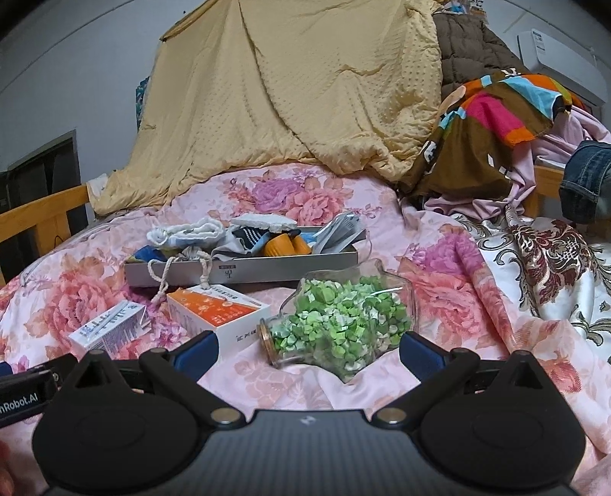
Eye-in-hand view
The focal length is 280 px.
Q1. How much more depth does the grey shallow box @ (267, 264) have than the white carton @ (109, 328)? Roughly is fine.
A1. The grey shallow box @ (267, 264) is farther by 106 millimetres.

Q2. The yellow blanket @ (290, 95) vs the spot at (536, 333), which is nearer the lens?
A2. Should be the spot at (536, 333).

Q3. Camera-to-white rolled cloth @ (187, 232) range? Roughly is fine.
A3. Close to 383 millimetres.

